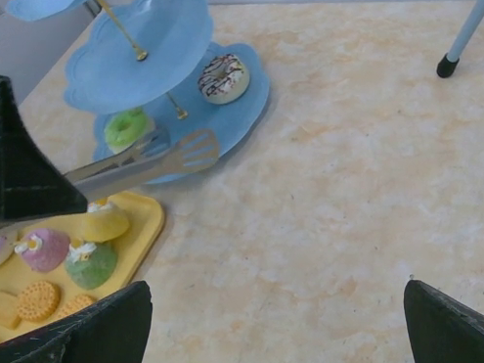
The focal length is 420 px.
As the crow flies, the green donut near (127, 126) to the light-blue stand near (168, 43) is 5.0 inches.
The Euclidean distance from the chocolate donut near (222, 78) to the yellow tray near (147, 216) measures 7.9 inches.
The chocolate donut near (222, 78) is roughly 2.6 inches across.
The distance from the camera to the yellow tray is 19.9 inches.
